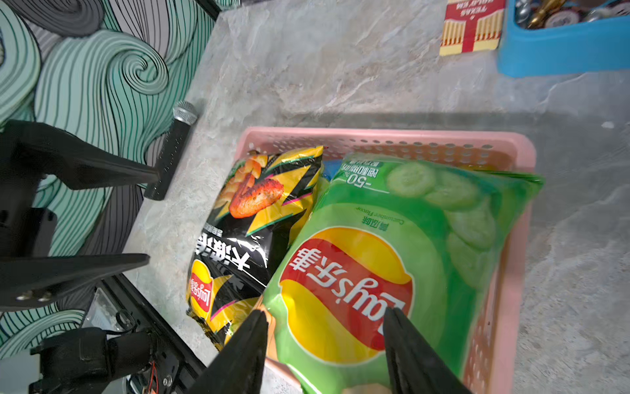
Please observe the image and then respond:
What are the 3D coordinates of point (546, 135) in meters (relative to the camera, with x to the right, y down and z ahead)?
(0.241, -0.059, 0.235)

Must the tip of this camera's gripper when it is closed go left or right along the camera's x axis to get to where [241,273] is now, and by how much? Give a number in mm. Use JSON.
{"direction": "left", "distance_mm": 76}

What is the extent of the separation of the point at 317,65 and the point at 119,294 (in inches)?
24.66

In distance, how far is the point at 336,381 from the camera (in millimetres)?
112

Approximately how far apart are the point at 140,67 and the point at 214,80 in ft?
0.651

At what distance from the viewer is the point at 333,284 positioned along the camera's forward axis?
13.8 centimetres

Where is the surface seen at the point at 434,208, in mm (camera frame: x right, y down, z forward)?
(76, 9, 148)

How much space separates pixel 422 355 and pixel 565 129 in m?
0.296

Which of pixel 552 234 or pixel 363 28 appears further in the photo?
pixel 363 28

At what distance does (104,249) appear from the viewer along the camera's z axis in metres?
0.568

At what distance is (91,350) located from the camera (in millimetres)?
339

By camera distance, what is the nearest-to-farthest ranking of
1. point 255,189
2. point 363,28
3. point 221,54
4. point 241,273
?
point 241,273 < point 255,189 < point 363,28 < point 221,54

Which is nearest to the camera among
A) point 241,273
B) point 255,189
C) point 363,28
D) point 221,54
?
point 241,273

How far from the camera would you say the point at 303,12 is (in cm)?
44.3

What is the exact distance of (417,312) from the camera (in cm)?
12.0

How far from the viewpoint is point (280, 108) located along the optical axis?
416mm

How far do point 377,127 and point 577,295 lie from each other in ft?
0.864

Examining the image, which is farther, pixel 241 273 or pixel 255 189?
pixel 255 189

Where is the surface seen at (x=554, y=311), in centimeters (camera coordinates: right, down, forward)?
(21.8, 10.2, 20.5)

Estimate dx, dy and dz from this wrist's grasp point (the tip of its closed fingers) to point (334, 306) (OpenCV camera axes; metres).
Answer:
(0.007, 0.011, 0.035)

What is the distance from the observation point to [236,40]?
0.525m

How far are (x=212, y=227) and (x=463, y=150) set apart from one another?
0.877ft

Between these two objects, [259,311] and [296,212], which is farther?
[296,212]

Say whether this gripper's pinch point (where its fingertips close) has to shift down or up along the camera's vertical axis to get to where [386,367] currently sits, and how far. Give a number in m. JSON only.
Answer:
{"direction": "down", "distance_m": 0.028}

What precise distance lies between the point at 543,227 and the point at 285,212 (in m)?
0.258

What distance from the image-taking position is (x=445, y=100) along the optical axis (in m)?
0.288

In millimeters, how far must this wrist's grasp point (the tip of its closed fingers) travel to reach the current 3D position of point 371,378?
43
